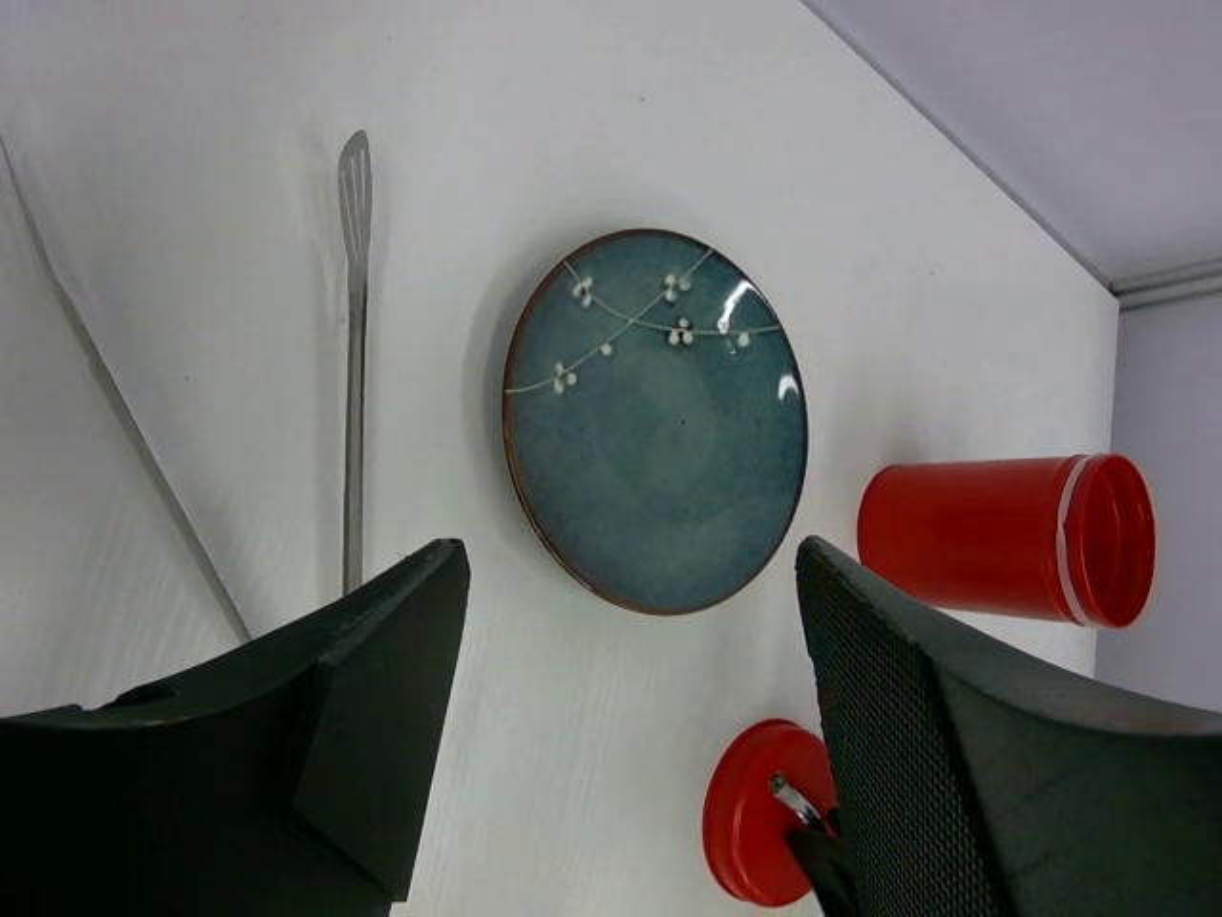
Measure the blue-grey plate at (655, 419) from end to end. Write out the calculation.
Physical size ≈ 20.8 cm
Edge pixels: (630, 232), (678, 611)
Size in pixels = √((678 − 630)² + (611 − 232)²) = 382 px
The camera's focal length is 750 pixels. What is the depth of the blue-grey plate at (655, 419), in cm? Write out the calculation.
Distance from the camera = focal length × physical size / size in pixels = 750 × 20.8 / 382 = 40.8 cm
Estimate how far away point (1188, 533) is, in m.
0.757
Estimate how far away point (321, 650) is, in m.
0.090
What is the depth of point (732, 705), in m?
0.459
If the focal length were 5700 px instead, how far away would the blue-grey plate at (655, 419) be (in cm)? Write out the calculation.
Distance from the camera = focal length × physical size / size in pixels = 5700 × 20.8 / 382 = 310.4 cm
